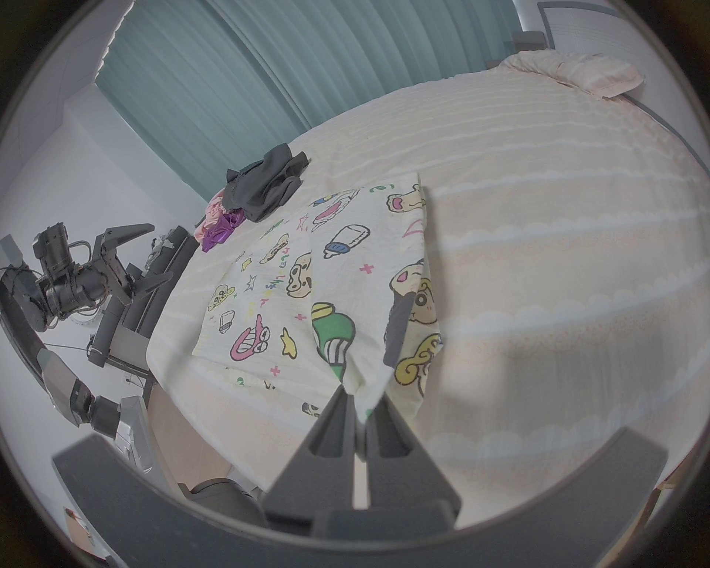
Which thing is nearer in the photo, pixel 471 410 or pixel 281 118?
pixel 471 410

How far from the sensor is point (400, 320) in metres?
0.090

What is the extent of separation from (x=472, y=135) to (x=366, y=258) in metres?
0.305

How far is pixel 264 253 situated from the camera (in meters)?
0.227

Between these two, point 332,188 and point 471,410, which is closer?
point 471,410

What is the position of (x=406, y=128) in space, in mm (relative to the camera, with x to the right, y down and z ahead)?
(114, -339, 338)

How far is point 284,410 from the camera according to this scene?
14.2 centimetres

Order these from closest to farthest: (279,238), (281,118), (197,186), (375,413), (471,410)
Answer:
1. (375,413)
2. (471,410)
3. (279,238)
4. (281,118)
5. (197,186)

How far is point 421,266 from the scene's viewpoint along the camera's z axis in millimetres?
104

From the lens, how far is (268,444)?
0.425 feet

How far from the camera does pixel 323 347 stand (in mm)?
96

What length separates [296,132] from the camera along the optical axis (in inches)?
48.74

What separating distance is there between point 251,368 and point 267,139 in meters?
1.844

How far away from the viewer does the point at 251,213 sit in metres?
0.386

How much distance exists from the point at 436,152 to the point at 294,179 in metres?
0.313

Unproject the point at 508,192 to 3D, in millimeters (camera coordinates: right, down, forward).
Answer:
(156, -93, 149)

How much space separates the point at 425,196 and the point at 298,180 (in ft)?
1.063

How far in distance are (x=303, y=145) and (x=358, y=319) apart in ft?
3.125

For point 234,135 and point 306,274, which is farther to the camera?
point 234,135

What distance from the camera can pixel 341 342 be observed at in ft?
0.309

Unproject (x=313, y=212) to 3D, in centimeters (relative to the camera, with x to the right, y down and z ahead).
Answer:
(-4.5, -7.9, 19.8)

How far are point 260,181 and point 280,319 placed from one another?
1.350 ft

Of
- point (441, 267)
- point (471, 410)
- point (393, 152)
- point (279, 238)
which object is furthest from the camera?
point (393, 152)
